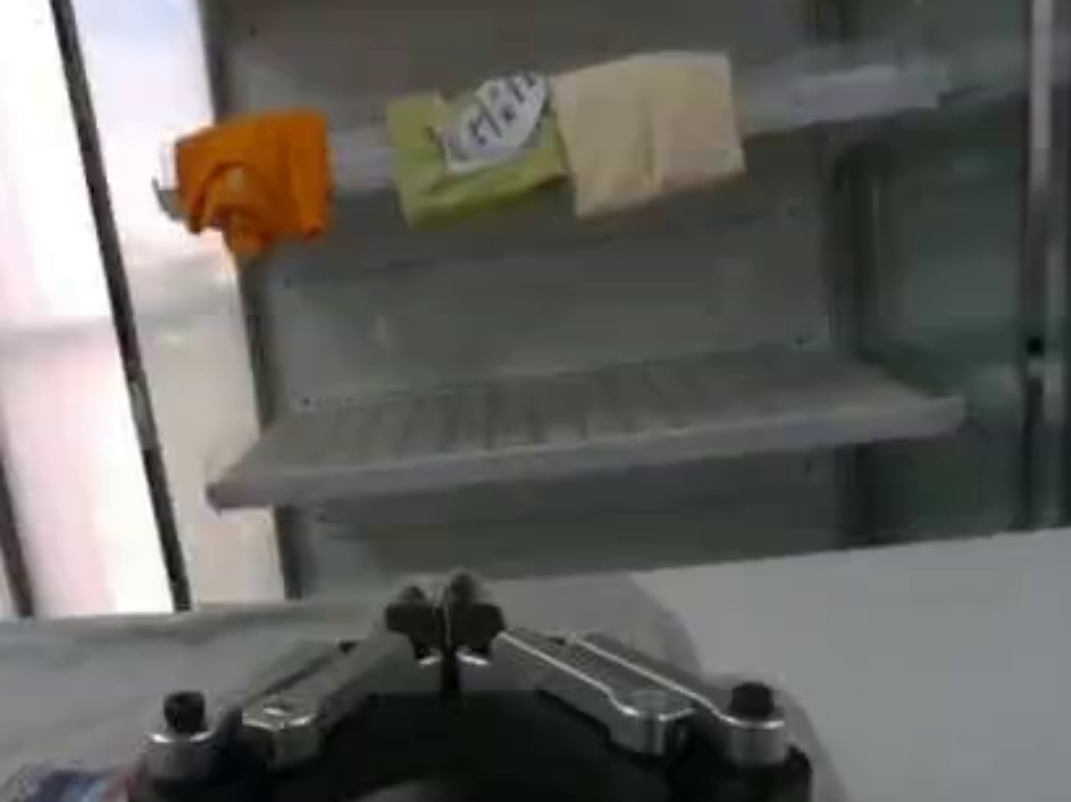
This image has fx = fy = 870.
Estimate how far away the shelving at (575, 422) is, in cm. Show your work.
Physical size: about 87.1 cm
Opposite edges: (242, 459), (908, 386)
Size in pixels = sqrt((908 - 242)^2 + (459 - 386)^2) = 670 px
Depth = focal length * physical size / size in pixels = 870 * 87.1 / 670 = 113.1 cm
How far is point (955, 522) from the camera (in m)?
1.120
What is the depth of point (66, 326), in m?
1.734
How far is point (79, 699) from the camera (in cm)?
45.3
